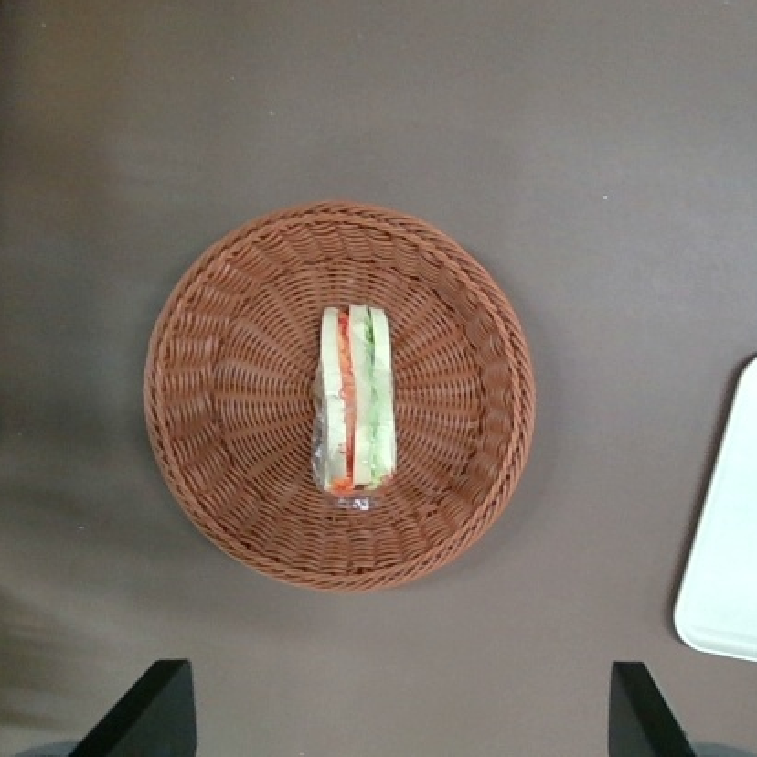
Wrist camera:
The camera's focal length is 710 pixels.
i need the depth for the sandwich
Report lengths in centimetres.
The camera is separated from the sandwich by 49.8 centimeters.
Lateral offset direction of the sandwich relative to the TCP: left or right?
The sandwich lies to the gripper's left.
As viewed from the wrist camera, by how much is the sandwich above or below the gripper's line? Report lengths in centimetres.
The gripper's vertical error to the sandwich, expressed in its own frame, is 2.9 centimeters up.
